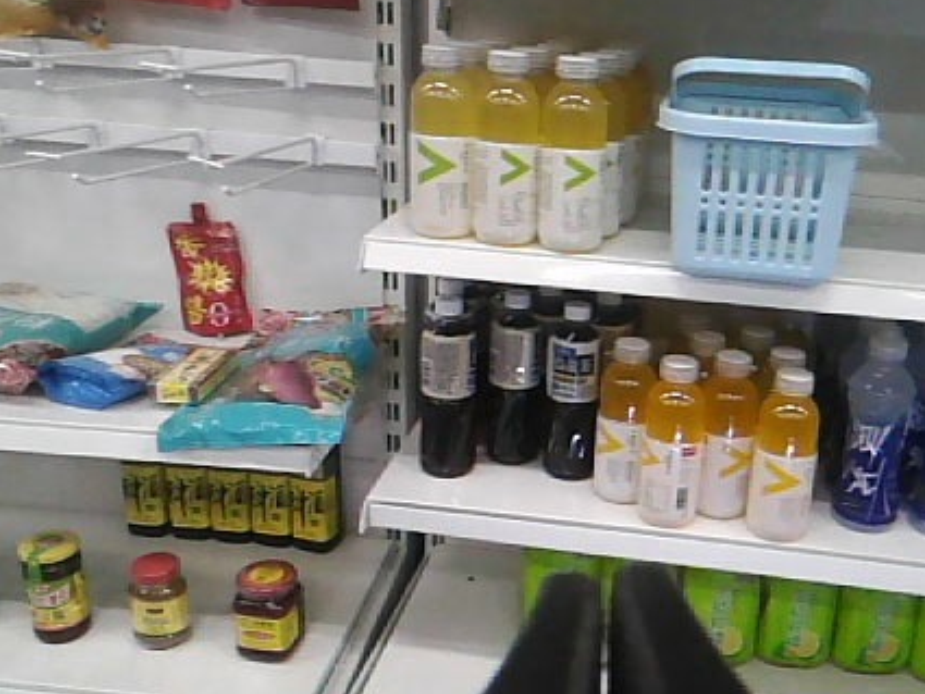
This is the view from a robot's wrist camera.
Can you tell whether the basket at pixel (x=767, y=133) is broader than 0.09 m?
yes
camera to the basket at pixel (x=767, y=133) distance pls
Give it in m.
0.935
